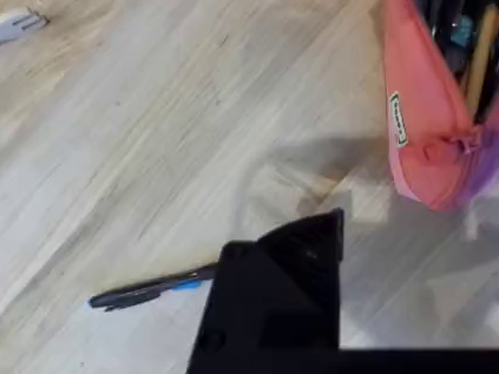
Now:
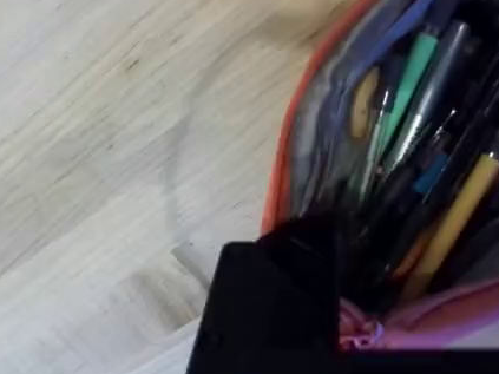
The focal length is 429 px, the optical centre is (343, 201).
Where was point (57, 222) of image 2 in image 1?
[184, 173]
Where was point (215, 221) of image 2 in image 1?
[305, 135]
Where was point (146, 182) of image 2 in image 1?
[248, 121]
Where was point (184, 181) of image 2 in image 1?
[276, 111]
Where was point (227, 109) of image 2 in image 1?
[297, 50]
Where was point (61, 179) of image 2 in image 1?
[184, 138]
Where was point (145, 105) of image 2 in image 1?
[238, 65]
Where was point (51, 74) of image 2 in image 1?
[167, 63]
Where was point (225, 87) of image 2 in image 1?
[293, 35]
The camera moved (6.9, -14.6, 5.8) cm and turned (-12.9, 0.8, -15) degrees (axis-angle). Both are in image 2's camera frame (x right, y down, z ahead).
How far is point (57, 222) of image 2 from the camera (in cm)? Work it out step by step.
In image 1: (184, 173)
Lens distortion: small
With the camera's turn undone = (184, 173) rotated by (12.9, -0.8, 15) degrees = (195, 29)
Disparity in y = 29 - 222 = -193 px
Pixels from centre = 29 - 201 = -172 px
Depth = (focal length * move down - pixels from centre * move ahead) / disparity = (429 * (-14.6) - (-172) * 5.8) / (-193) = (-6263.4 - (-997.6)) / (-193) = -5265.8 / (-193) = 27.3 cm
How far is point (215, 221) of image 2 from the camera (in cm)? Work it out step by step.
In image 1: (305, 135)
Lens distortion: small
With the camera's turn undone = (305, 135) rotated by (12.9, -0.8, 15) degrees = (329, 23)
Disparity in y = 23 - 221 = -198 px
Pixels from centre = 23 - 201 = -178 px
Depth = (focal length * move down - pixels from centre * move ahead) / disparity = (429 * (-14.6) - (-178) * 5.8) / (-198) = (-6263.4 - (-1032.4)) / (-198) = -5231 / (-198) = 26.4 cm
